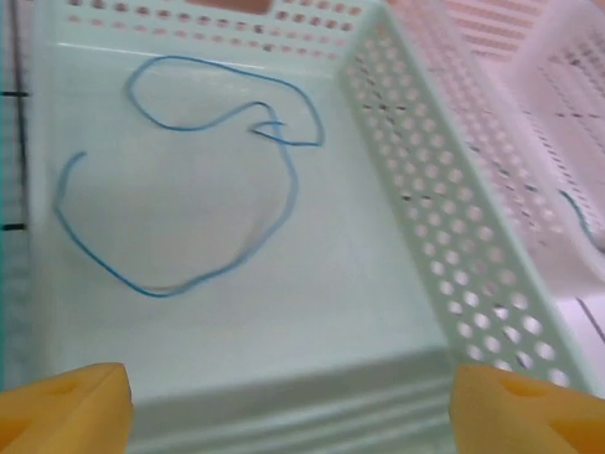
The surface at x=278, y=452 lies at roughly 25.3 centimetres from the camera.
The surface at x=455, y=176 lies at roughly 32.5 centimetres from the camera.
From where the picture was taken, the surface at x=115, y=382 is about 8.8 centimetres away.
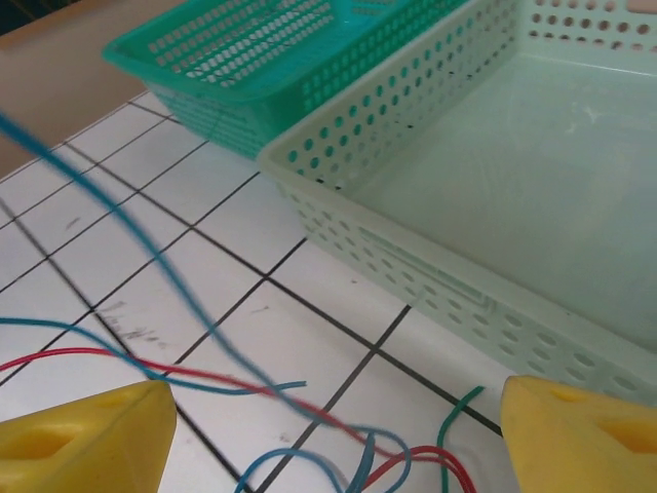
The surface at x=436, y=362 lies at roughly 22.7 centimetres from the camera.
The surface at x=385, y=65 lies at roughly 29.3 centimetres from the camera.
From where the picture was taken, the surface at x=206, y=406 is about 24.0 centimetres away.
